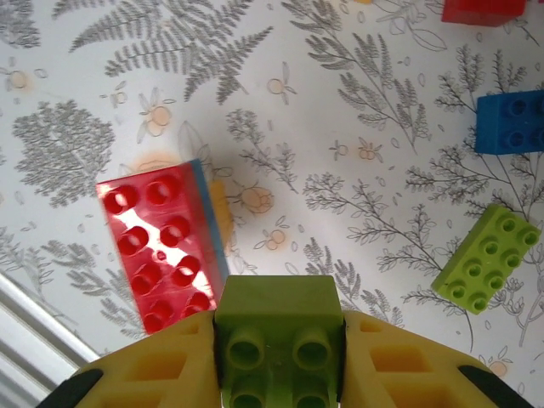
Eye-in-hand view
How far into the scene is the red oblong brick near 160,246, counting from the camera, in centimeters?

Estimated at 12.3 centimeters.

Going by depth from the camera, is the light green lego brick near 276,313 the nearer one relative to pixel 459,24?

Yes

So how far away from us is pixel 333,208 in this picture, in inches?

Approximately 7.9 inches.

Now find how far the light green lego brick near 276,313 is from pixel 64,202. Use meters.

0.177 meters

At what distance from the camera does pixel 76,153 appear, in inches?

Pixel 76,153 sits about 7.6 inches away.

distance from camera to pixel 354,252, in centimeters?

The depth is 20.6 centimeters.

